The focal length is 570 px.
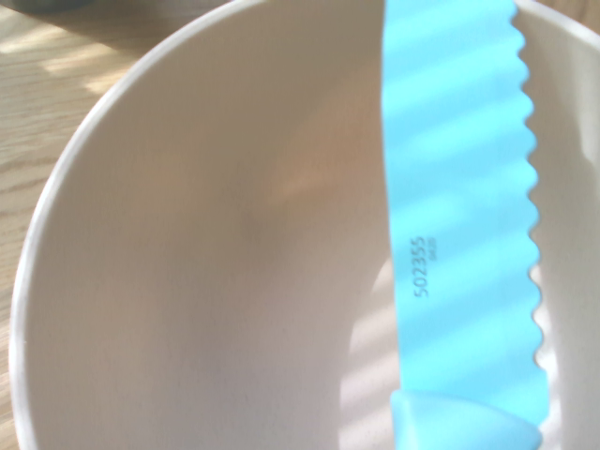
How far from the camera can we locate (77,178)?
15.3 centimetres

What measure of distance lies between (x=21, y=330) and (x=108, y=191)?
1.74 inches

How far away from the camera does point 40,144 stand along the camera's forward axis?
0.244m

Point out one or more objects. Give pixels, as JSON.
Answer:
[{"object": "cream bowl", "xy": [205, 281]}, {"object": "knife", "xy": [464, 205]}]

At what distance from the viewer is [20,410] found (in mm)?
139

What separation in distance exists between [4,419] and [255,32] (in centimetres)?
17.9

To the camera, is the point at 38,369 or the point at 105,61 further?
the point at 105,61

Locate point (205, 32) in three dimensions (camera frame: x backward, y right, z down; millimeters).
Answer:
(-145, -24, -48)

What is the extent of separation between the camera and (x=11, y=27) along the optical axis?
254mm

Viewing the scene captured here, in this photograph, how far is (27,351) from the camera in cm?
14.3

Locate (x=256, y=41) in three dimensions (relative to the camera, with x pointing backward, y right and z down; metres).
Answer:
(-0.157, -0.012, -0.049)

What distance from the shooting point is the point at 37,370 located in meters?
0.146

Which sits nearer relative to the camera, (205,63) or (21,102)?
(205,63)

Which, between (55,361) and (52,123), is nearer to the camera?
(55,361)

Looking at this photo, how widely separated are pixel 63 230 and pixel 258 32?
0.075m

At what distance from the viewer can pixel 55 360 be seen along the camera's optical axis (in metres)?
0.152

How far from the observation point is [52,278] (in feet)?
0.501
